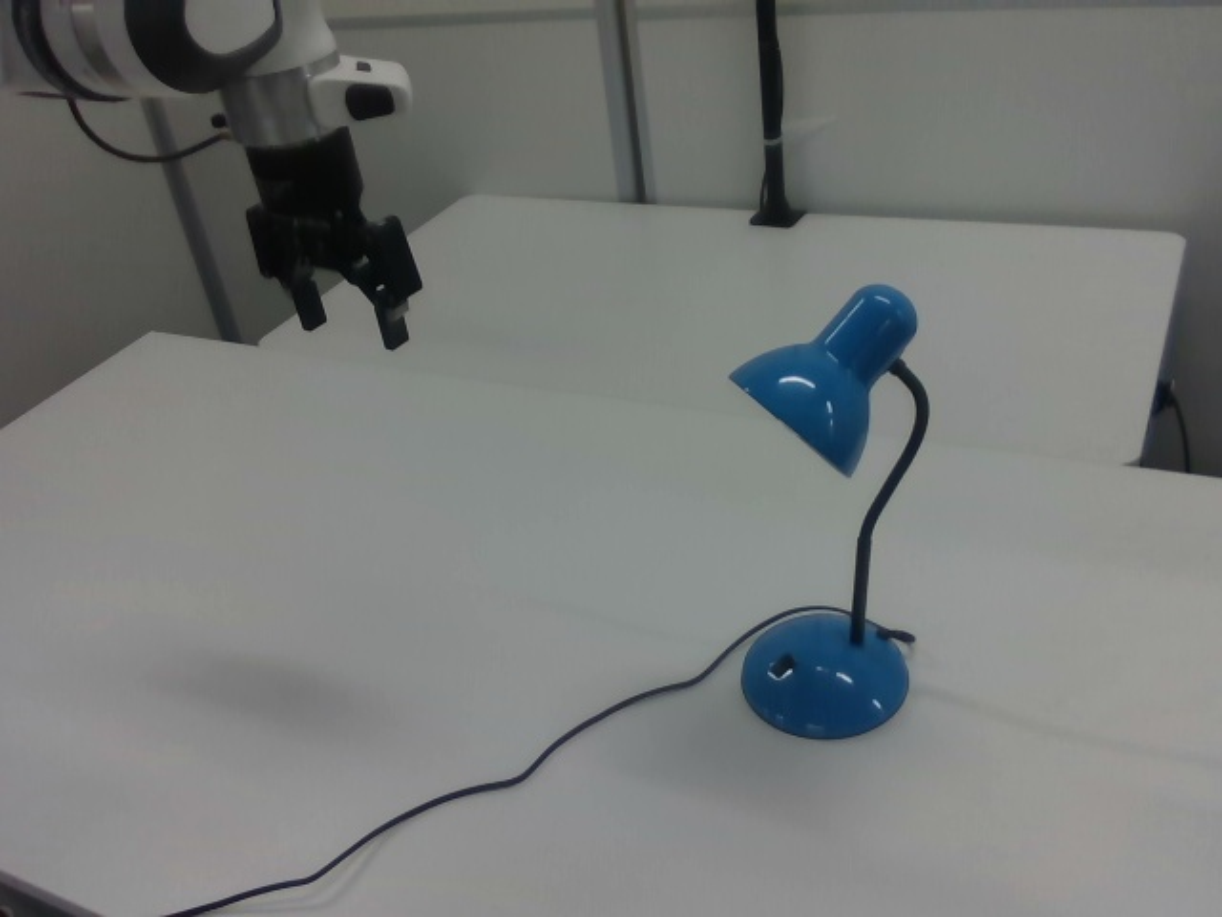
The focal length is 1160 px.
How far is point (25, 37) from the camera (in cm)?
70.7
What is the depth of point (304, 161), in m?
0.811
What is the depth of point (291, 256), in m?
0.889
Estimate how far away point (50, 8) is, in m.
0.689
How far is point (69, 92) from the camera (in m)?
0.742
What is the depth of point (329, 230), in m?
0.856
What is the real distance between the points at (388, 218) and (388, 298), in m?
0.059
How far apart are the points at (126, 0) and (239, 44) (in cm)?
6.8
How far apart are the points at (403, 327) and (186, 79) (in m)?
0.251
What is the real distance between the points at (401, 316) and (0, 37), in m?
0.314
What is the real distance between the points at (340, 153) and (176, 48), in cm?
16.2
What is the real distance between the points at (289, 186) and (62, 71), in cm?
15.9
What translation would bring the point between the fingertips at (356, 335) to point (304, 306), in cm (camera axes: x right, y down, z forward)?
-4.3, -2.4, 0.7
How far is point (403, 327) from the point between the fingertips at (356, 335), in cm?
5.6
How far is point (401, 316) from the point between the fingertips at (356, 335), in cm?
6.1
